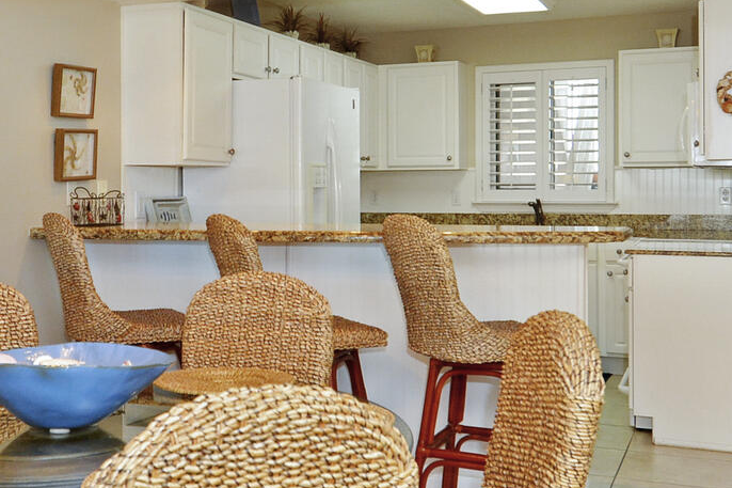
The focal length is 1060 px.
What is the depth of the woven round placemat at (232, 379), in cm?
219.7
